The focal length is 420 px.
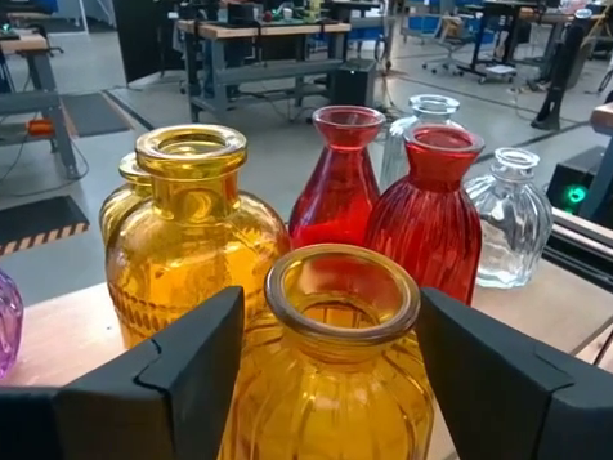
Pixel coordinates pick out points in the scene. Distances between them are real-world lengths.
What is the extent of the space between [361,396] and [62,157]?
3.173 m

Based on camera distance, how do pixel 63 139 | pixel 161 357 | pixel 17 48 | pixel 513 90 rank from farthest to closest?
pixel 513 90 > pixel 63 139 > pixel 17 48 > pixel 161 357

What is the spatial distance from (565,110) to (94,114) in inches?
188.18

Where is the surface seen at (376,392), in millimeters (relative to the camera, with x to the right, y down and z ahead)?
(16, 38, 97)

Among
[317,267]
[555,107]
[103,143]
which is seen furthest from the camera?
[555,107]

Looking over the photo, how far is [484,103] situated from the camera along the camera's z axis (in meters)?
4.631

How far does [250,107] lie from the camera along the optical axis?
4.324 m

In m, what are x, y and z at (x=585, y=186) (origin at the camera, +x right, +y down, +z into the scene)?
(1.151, -0.181, 1.736)

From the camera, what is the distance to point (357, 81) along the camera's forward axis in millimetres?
3396

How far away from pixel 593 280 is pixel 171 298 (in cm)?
55.1

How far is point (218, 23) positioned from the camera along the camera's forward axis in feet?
10.812

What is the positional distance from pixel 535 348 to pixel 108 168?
10.677 ft

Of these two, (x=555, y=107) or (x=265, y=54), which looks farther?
(x=555, y=107)

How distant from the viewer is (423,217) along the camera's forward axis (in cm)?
19.5

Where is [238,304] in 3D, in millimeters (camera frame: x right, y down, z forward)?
(-16, 17, 96)

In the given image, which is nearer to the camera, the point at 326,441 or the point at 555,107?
the point at 326,441

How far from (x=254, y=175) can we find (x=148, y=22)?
275.0 centimetres

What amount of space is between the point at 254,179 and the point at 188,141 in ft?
9.231

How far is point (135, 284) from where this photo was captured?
137 millimetres

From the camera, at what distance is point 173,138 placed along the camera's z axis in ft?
0.462

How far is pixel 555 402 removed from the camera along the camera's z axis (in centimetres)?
5.8

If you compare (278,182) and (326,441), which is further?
(278,182)

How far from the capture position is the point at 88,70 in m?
4.849
